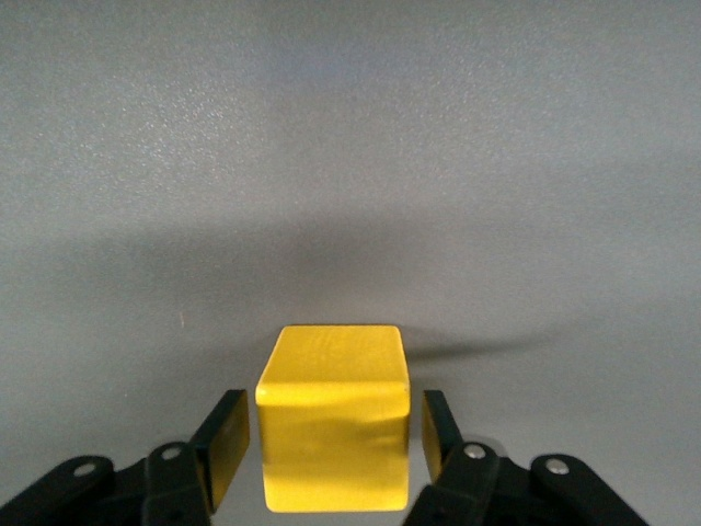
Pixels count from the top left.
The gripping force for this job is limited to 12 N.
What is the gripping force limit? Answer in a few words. 12 N
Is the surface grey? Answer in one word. Yes
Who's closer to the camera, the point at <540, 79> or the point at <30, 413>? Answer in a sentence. The point at <540, 79> is nearer.
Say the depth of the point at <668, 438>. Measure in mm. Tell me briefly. 188 millimetres, roughly.
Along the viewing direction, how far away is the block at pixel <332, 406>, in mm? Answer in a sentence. It's roughly 131 millimetres from the lens.
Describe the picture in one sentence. A yellow block sits on a plain grey surface between the two black fingers of a gripper.
